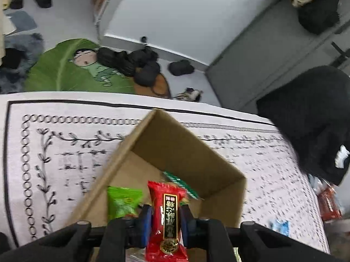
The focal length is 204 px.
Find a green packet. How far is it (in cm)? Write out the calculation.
Position in the image: (123, 201)
Edge pixels: (107, 204), (142, 203)
Apparent size = √((142 - 107)² + (204 - 203)²) = 35 px
Real size ≈ 4.3 cm
Depth = focal length × real size / apparent size = 204 × 4.3 / 35 = 25.1 cm
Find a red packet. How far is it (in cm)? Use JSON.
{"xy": [166, 222], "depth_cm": 13.2}
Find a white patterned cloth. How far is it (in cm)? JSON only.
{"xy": [41, 148], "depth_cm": 21.8}
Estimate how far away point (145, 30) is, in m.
1.057
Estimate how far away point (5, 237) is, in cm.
14.3
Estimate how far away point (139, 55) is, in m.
1.058
